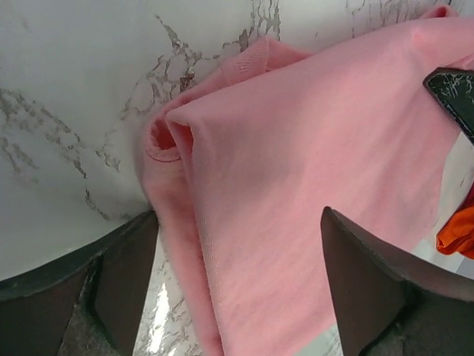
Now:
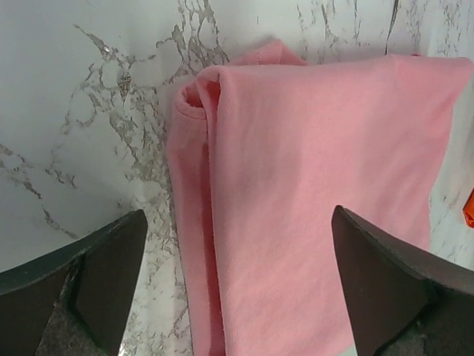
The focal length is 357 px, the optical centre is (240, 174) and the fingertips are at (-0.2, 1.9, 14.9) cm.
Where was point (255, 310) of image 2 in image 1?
[249, 311]
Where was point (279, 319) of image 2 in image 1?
[274, 311]
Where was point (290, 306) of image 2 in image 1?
[285, 297]
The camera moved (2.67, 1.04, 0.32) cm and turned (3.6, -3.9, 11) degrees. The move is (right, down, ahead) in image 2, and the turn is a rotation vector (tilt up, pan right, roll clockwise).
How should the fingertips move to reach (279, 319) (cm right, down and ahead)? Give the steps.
Match in image 1: (274, 311)
Lens distortion: small
With the camera's turn undone = (274, 311) rotated by (-3.6, 3.9, -11) degrees = (329, 327)
Disparity in x = 329 − 279 = 50 px
Pixels from centre = 329 − 240 = 89 px
Depth = (focal length × move right − pixels from centre × move ahead) ÷ disparity = (357 × 2.67 − 89 × 0.32) ÷ 50 = (953.19 − 28.48) ÷ 50 = 924.71 ÷ 50 = 18.5 cm
Right of the camera = (x − centre x) × depth ÷ focal length = (279 − 240) × 18.5 ÷ 357 = 2.0 cm
Down from the camera = (y − centre y) × depth ÷ focal length = (319 − 174) × 18.5 ÷ 357 = 7.5 cm
From the fingertips = (right, down, depth) − fingertips = (2.0, 7.5, 18.5) − (-0.2, 1.9, 14.9) = (2.2, 5.6, 3.6) cm
Between the fingers? no
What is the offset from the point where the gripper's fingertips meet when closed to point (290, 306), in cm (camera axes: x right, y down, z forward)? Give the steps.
Match in image 1: (285, 297)
Lens distortion: small
With the camera's turn undone = (285, 297) rotated by (-3.6, 3.9, -11) degrees = (337, 311)
Disparity in x = 337 − 290 = 47 px
Pixels from centre = 337 − 240 = 97 px
Depth = (focal length × move right − pixels from centre × move ahead) ÷ disparity = (357 × 2.67 − 97 × 0.32) ÷ 47 = (953.19 − 31.04) ÷ 47 = 922.15 ÷ 47 = 19.6 cm
Right of the camera = (x − centre x) × depth ÷ focal length = (290 − 240) × 19.6 ÷ 357 = 2.7 cm
Down from the camera = (y − centre y) × depth ÷ focal length = (306 − 174) × 19.6 ÷ 357 = 7.2 cm
From the fingertips = (right, down, depth) − fingertips = (2.7, 7.2, 19.6) − (-0.2, 1.9, 14.9) = (2.9, 5.3, 4.7) cm
Between the fingers? no
